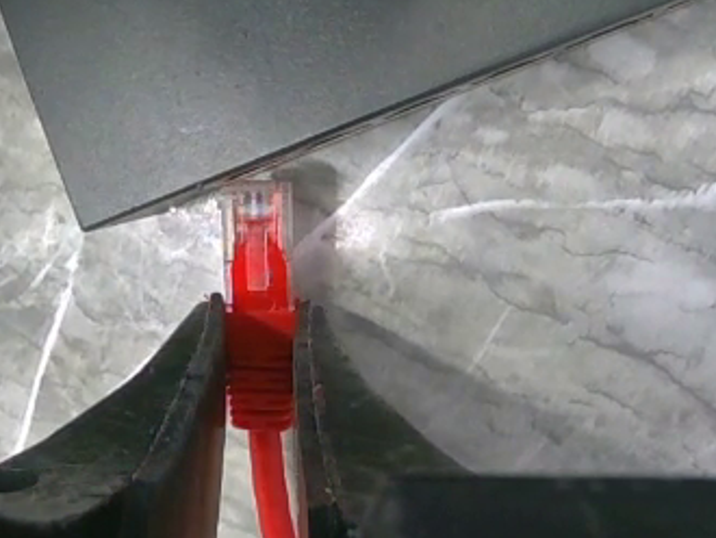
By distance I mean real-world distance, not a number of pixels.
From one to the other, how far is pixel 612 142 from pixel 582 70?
0.012 metres

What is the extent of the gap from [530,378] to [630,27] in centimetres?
6.0

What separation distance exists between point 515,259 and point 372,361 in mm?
32

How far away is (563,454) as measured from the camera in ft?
0.496

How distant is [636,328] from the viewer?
5.68 inches

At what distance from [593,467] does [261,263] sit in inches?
2.61

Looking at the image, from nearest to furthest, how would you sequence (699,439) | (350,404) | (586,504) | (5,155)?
(586,504) → (350,404) → (699,439) → (5,155)

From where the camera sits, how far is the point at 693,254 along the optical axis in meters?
0.140

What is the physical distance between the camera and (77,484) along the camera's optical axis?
7.3cm

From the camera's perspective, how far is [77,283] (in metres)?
0.168

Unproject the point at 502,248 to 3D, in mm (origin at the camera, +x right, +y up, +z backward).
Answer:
(24, 4, -147)

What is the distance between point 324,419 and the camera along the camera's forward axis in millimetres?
93

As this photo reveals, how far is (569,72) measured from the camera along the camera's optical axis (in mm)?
139

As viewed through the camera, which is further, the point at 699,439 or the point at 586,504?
the point at 699,439

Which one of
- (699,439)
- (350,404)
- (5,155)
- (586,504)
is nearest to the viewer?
(586,504)

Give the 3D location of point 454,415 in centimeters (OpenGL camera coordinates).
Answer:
(1.7, -2.6, -15.4)

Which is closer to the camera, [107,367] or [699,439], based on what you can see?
[699,439]

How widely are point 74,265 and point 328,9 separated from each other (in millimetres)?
79

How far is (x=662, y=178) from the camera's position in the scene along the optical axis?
0.139 meters

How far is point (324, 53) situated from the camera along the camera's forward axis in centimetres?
12.2

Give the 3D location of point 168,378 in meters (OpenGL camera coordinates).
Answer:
(-0.024, -0.014, -0.105)

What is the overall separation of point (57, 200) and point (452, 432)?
0.290ft

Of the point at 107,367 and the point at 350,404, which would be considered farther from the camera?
the point at 107,367
